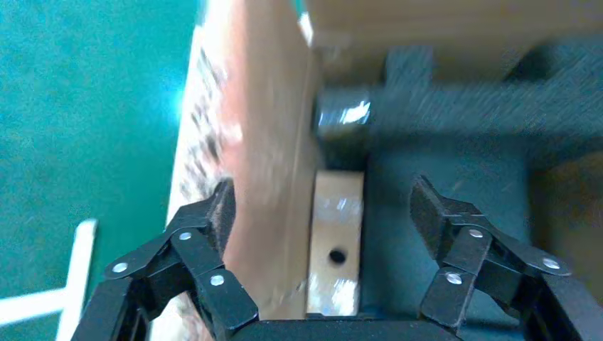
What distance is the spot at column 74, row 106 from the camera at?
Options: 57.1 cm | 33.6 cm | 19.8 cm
33.6 cm
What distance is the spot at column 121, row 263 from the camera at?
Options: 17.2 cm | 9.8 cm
9.8 cm
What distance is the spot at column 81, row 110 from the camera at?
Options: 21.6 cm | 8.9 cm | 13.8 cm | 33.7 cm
33.7 cm
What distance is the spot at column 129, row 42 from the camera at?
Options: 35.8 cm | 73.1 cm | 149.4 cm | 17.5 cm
35.8 cm
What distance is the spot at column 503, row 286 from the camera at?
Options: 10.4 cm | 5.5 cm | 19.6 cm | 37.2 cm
10.4 cm
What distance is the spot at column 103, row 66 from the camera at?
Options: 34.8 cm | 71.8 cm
34.8 cm
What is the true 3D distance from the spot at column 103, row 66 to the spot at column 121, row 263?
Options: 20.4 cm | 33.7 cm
33.7 cm
